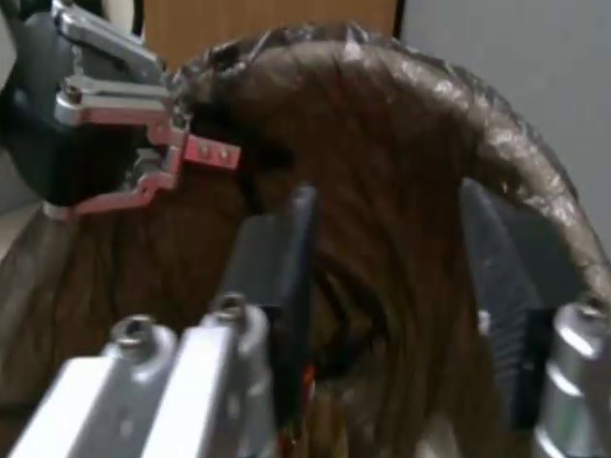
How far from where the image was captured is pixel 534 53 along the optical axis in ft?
1.223

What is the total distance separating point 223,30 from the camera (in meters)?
0.477

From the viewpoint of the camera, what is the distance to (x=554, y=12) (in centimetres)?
34.7

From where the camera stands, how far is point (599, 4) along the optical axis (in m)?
0.313

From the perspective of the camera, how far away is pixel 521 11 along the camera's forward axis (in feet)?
1.232

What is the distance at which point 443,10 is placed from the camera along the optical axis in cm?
46.1

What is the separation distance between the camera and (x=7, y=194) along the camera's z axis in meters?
0.833

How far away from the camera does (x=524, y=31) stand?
37.7 cm

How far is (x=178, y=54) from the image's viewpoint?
0.467 meters
